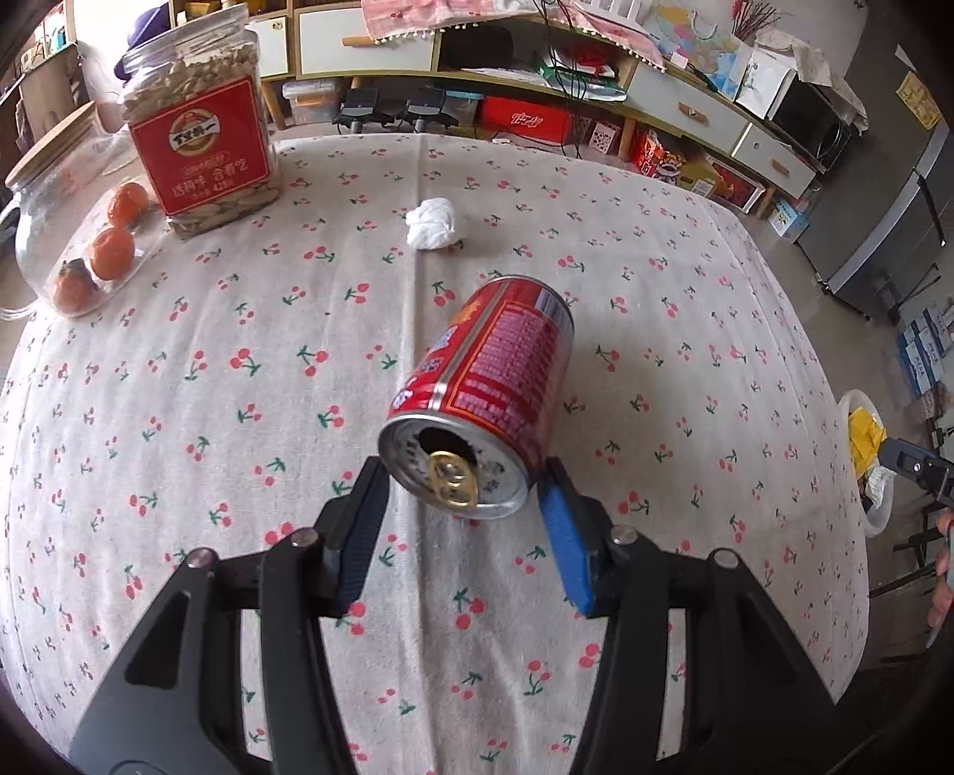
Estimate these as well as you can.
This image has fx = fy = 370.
Operator: The can near <465, 434> and the cherry-print cloth near <203, 410>: distance? Spell it out.
Robot: thirteen centimetres
Operator: i wonder if the can is wider than 3 centimetres
Robot: yes
Operator: How far away from the viewer does the white tissue near <432, 224> sit? Spell it out.
Robot: nineteen centimetres
